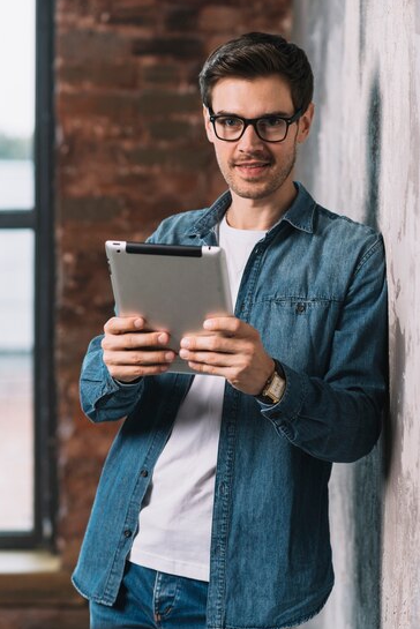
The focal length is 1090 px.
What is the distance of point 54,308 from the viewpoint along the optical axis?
347cm

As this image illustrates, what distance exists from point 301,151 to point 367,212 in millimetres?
1225

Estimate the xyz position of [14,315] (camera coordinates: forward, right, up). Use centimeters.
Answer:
(355, -64, 0)

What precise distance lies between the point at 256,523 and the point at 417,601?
33cm

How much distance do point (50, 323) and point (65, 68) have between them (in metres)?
0.81

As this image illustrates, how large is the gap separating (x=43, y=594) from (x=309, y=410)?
6.70 ft

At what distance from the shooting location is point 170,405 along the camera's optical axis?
185 centimetres

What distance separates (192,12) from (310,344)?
1.81 meters

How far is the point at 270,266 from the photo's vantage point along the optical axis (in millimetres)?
1806

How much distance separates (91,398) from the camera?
1.87 m

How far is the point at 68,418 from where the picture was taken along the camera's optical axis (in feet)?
11.0

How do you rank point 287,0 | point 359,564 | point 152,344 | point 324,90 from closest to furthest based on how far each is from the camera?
point 152,344 → point 359,564 → point 324,90 → point 287,0

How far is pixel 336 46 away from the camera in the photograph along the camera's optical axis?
247 cm

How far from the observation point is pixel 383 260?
1.79 m

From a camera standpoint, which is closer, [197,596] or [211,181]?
[197,596]

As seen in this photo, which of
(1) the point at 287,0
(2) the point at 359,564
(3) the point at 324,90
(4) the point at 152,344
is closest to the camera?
(4) the point at 152,344

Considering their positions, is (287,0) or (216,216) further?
(287,0)

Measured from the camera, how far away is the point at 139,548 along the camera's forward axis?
1.81 meters

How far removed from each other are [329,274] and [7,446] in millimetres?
2074

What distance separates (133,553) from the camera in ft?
5.97

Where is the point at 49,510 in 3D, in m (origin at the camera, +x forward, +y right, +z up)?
(3.58, -0.53, -0.64)

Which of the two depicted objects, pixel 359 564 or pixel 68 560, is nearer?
pixel 359 564

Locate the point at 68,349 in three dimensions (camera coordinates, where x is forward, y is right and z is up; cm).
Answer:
(334, -43, -11)
